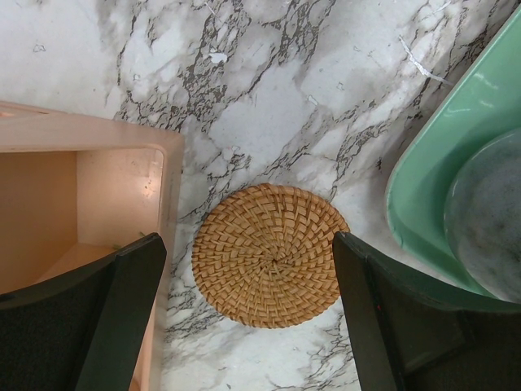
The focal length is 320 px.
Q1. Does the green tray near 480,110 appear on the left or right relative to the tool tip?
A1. right

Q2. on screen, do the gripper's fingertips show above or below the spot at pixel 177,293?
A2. above

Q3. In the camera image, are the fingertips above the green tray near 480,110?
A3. no

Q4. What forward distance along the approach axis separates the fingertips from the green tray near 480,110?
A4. roughly 74 mm

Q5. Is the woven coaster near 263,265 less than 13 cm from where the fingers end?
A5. yes

